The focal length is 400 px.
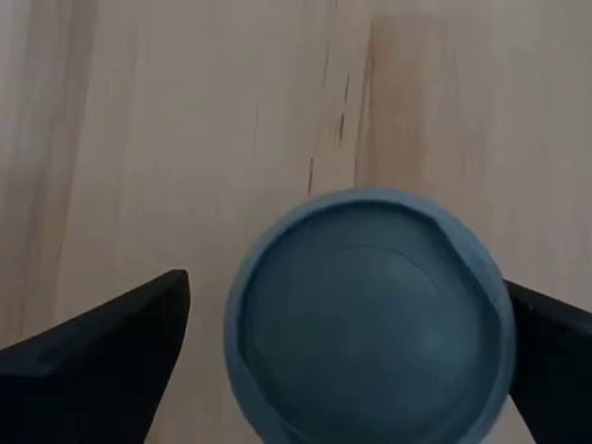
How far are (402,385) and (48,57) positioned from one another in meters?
0.172

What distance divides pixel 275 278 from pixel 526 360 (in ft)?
0.190

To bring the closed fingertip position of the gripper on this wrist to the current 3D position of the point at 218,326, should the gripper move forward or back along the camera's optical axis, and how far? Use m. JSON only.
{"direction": "forward", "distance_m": 0.033}

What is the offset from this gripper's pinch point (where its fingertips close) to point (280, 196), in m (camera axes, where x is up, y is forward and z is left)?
(0.029, 0.038, 0.018)

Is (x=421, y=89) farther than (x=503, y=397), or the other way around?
(x=421, y=89)

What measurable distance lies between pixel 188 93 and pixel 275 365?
11.1 centimetres

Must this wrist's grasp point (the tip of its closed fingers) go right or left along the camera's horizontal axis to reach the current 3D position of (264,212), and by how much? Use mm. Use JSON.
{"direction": "left", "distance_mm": 24}

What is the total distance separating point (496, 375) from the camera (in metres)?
0.082

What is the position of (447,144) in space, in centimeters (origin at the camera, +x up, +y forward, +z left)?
(2.8, 14.6, -5.6)

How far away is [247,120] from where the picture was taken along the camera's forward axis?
0.151 metres

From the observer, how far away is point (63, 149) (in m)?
0.153

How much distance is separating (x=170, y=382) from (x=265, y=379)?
72mm

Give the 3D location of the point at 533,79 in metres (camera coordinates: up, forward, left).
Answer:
(0.054, 0.148, -0.089)

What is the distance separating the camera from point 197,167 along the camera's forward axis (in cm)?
15.0

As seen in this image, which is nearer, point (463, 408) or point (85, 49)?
point (463, 408)

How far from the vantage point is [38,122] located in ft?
0.507

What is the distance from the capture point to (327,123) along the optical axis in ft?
0.490

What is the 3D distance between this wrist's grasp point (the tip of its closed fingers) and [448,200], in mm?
62

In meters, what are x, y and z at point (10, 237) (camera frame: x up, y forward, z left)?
(-0.006, 0.150, 0.107)

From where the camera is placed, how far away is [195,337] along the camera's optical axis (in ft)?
0.466

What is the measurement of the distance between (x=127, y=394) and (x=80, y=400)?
0.014 m

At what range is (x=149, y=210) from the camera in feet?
0.487

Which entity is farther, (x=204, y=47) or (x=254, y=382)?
(x=204, y=47)

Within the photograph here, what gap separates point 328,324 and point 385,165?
0.079 m

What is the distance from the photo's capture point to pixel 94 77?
15.6cm
